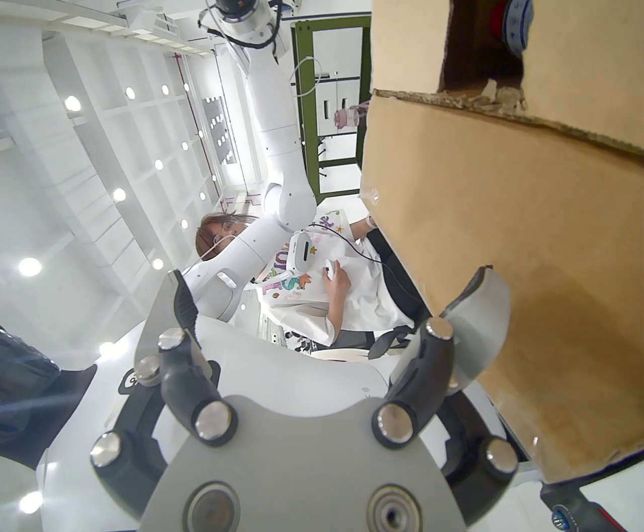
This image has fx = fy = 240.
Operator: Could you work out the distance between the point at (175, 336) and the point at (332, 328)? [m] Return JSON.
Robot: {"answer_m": 0.81}
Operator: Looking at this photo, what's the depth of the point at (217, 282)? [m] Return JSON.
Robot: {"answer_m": 0.48}
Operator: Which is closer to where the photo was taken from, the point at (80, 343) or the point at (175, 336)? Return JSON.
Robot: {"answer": "point at (175, 336)"}
